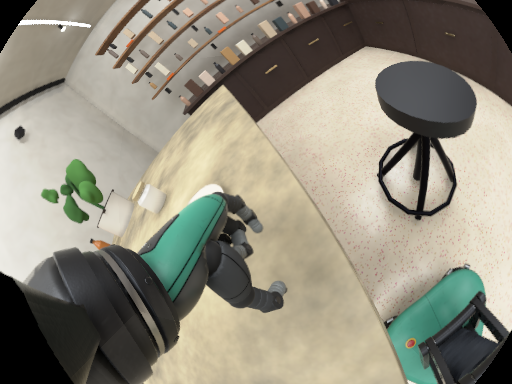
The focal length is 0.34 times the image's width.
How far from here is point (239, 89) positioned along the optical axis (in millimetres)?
1894

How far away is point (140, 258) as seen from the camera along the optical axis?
6.1 centimetres

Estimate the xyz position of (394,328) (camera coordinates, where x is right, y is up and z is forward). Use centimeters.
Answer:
(54.6, -53.8, 38.2)

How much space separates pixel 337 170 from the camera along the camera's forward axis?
1.203 meters

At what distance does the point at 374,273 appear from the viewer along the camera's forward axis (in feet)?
2.422

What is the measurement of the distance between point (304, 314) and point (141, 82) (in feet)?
11.426

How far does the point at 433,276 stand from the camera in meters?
0.496

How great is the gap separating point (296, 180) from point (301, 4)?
2.482m

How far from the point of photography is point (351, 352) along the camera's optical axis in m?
0.104

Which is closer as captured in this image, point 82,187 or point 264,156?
point 264,156

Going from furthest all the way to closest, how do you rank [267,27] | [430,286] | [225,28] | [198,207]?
[225,28]
[267,27]
[430,286]
[198,207]

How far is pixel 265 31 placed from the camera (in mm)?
1417

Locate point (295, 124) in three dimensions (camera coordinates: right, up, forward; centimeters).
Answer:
(42.5, 72.7, 176.1)

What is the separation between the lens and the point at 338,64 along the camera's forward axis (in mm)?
1851

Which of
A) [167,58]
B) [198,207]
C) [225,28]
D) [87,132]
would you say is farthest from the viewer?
[167,58]

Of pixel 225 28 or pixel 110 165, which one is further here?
pixel 110 165

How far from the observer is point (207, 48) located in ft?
7.010

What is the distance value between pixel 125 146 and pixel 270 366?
10.959ft

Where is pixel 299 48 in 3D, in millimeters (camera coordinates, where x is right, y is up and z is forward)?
(551, 1819, 1653)

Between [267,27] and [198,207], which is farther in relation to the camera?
[267,27]

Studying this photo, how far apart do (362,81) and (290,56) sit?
0.934 metres

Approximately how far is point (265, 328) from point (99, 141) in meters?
3.123

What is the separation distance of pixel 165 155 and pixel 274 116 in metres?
1.580
